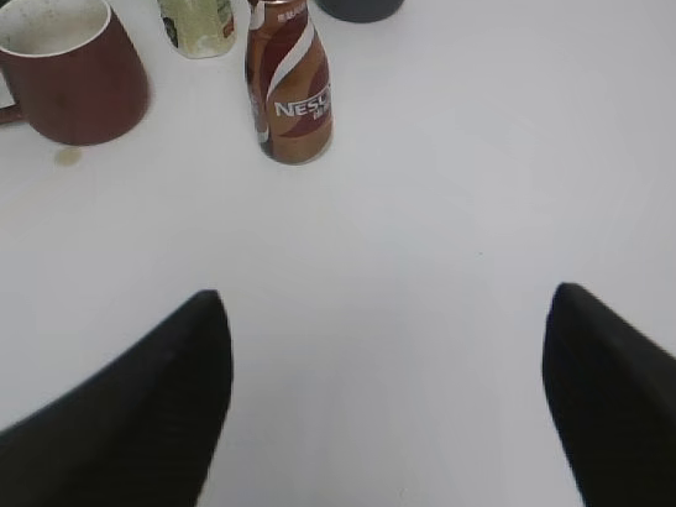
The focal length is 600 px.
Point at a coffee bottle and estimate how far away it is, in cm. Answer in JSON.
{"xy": [287, 69], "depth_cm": 37.8}
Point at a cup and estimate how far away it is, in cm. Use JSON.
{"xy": [69, 61], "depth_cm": 39.0}
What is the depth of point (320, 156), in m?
0.448
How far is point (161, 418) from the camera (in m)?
0.087
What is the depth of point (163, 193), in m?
0.423
